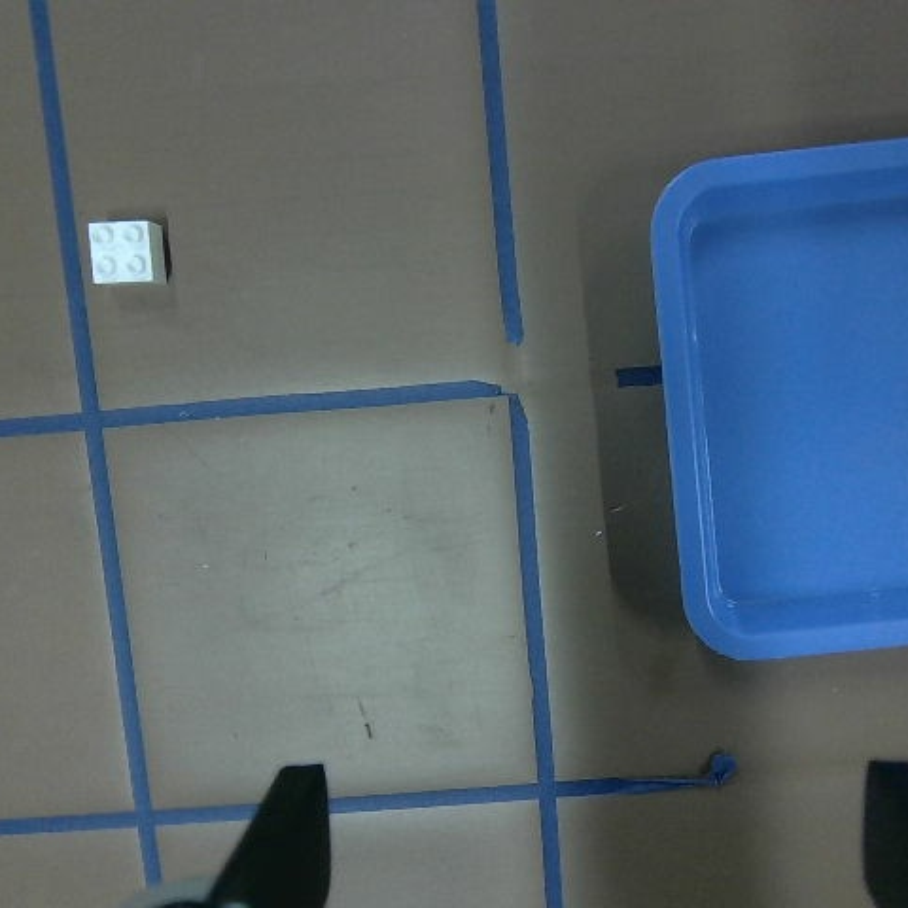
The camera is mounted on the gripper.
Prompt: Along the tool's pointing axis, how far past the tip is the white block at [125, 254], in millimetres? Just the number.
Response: 330

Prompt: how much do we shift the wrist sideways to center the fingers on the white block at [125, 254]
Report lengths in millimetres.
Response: 236 to the left

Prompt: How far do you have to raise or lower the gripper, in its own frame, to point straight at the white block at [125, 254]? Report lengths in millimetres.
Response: 131 up

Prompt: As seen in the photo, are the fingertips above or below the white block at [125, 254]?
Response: below

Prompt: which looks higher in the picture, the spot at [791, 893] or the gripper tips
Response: the gripper tips

